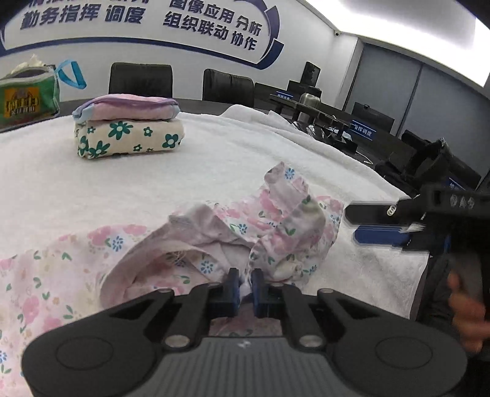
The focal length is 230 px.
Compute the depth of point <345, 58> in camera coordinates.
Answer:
The camera is 312.7 cm from point <345, 58>.
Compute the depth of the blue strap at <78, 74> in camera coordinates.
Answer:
The camera is 45.1 cm from the blue strap at <78, 74>.
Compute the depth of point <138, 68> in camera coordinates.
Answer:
The camera is 120.6 cm from point <138, 68>.
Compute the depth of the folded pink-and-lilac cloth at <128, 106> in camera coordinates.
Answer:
The camera is 25.4 cm from the folded pink-and-lilac cloth at <128, 106>.
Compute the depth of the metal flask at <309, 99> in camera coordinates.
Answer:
The camera is 118.4 cm from the metal flask at <309, 99>.
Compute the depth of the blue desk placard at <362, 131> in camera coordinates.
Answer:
The camera is 201.7 cm from the blue desk placard at <362, 131>.
